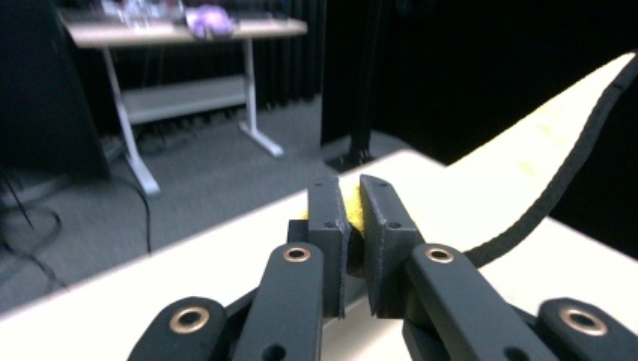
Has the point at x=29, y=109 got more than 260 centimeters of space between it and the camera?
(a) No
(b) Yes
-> (a) No
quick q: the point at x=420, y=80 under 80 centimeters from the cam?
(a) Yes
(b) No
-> (b) No
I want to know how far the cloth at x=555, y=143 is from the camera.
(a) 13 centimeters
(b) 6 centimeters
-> (a) 13 centimeters
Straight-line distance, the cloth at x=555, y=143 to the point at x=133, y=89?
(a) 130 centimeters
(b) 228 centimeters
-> (b) 228 centimeters
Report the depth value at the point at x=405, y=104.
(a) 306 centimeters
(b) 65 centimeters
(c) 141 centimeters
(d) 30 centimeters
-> (c) 141 centimeters
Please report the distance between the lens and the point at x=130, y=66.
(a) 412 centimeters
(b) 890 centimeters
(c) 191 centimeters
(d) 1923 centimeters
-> (c) 191 centimeters
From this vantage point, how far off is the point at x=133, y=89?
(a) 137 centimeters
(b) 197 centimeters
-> (b) 197 centimeters
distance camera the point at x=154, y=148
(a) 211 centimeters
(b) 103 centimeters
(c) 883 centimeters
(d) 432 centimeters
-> (a) 211 centimeters
